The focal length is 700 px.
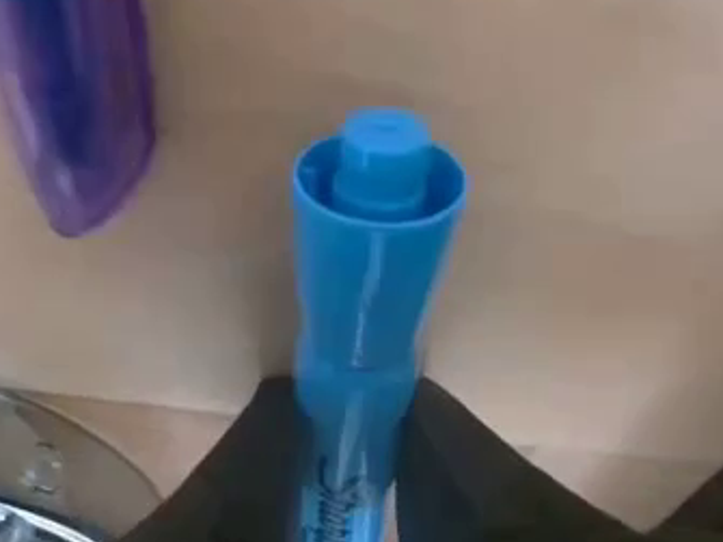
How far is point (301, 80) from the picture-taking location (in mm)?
77

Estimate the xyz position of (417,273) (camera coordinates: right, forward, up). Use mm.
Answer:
(6, 80, 0)

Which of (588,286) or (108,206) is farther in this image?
(588,286)

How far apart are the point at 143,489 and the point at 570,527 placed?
80 mm

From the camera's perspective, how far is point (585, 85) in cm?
8.2

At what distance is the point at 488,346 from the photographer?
0.108m

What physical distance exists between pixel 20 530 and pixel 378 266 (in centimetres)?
7.0

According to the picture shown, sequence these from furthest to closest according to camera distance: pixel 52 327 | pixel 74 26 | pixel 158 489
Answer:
pixel 158 489, pixel 52 327, pixel 74 26

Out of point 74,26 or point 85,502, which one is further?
point 85,502

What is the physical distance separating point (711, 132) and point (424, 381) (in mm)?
48

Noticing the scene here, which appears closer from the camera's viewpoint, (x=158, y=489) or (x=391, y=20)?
(x=391, y=20)

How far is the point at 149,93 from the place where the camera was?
2.90 inches

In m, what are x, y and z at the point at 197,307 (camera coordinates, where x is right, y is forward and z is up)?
(-0.023, 0.097, -0.005)

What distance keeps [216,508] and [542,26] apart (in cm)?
5.9

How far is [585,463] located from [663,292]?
41 millimetres

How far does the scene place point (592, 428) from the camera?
124mm

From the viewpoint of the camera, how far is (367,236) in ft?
0.247

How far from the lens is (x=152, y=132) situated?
7.7 centimetres

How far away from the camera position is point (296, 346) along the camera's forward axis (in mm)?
94

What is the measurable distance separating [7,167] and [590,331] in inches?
3.30

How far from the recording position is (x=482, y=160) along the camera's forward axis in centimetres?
8.7

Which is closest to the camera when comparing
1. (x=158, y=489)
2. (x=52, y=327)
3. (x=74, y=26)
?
(x=74, y=26)

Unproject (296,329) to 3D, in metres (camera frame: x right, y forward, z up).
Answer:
(-0.010, 0.101, -0.009)
